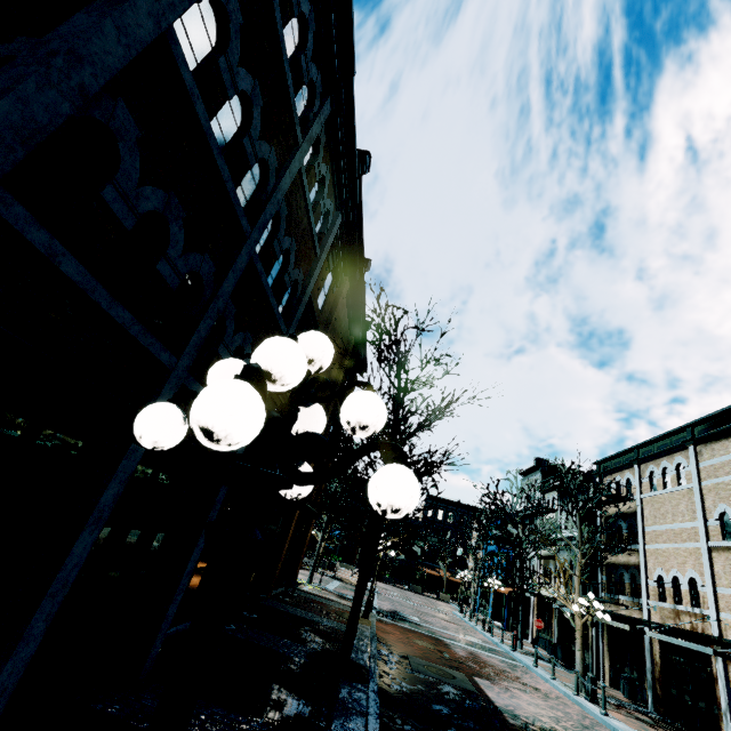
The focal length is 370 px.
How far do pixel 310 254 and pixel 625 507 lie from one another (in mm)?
22844

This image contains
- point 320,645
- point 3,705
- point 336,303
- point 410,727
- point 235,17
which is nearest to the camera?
point 3,705

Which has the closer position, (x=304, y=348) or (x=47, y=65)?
(x=304, y=348)

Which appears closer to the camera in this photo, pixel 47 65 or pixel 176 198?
pixel 47 65

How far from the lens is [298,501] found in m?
16.0

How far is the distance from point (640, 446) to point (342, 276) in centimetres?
1902

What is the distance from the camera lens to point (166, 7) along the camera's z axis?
3484mm

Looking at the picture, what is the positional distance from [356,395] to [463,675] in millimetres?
15549

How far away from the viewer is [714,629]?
45.7ft

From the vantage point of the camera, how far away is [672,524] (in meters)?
17.3

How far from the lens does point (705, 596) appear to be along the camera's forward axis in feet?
48.5

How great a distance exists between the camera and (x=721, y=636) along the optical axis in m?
13.7

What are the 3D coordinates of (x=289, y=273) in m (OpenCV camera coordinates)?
(-1.71, -2.07, 8.23)

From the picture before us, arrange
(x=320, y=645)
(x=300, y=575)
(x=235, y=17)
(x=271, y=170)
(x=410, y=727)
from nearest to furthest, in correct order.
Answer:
(x=235, y=17) < (x=271, y=170) < (x=410, y=727) < (x=320, y=645) < (x=300, y=575)

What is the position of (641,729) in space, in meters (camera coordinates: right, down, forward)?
(9.30, 12.26, 12.32)

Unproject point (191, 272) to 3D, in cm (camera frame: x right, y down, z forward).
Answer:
(-244, -131, 513)

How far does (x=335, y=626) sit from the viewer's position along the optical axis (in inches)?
533

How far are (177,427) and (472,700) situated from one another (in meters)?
13.0

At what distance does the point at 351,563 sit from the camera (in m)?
52.2

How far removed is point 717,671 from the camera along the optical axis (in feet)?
44.1

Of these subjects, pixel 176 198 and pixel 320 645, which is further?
pixel 320 645

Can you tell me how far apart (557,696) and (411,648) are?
5.73 meters

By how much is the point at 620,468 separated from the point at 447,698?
18253 mm
